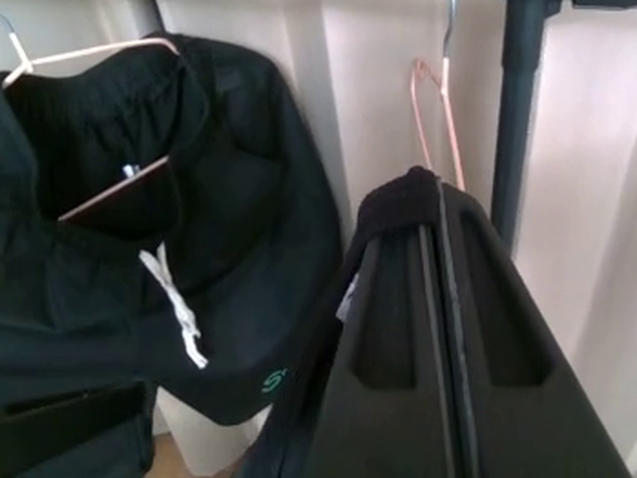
The nearer to the camera, of the spot at pixel [106, 22] and the spot at pixel [621, 258], is the spot at pixel [106, 22].
The camera sees the spot at pixel [6, 187] at a depth of 19 inches.
From the viewpoint of this photo, the spot at pixel [594, 309] is 31 inches away.
Of the spot at pixel [62, 28] and the spot at pixel [66, 134], the one with the larger depth is the spot at pixel [62, 28].
